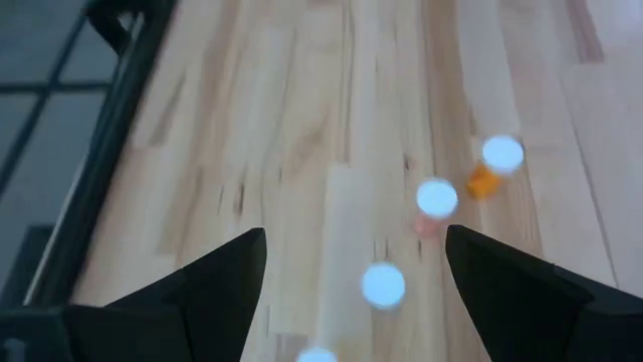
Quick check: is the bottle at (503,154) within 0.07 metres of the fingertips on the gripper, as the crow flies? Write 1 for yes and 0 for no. 0
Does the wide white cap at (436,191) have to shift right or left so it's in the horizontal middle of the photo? Left
